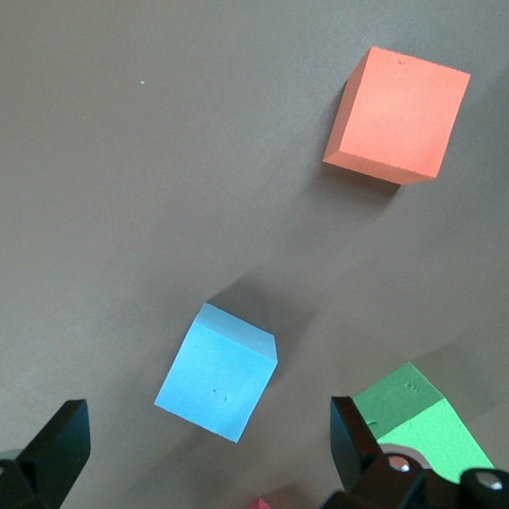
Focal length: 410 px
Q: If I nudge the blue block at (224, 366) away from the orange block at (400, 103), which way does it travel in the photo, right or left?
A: left
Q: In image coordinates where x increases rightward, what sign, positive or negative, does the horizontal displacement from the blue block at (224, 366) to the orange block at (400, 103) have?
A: positive
